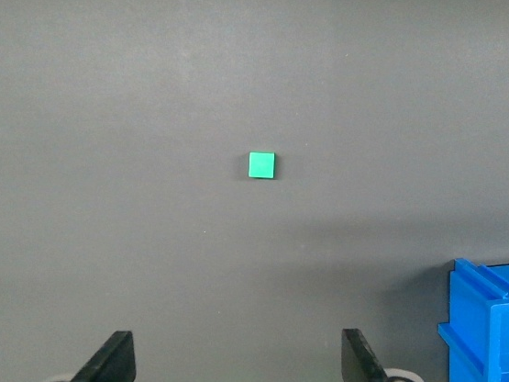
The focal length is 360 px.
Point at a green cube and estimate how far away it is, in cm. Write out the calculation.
Location: (261, 162)
Endpoints: (248, 164), (273, 165)
Size in pixels = √((273 - 248)² + (165 - 164)²) = 25 px
Actual size ≈ 3.7 cm
Depth = focal length × actual size / size in pixels = 360 × 3.7 / 25 = 53.3 cm
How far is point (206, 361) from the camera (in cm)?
62.9
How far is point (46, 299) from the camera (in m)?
0.613
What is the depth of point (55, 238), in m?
0.587
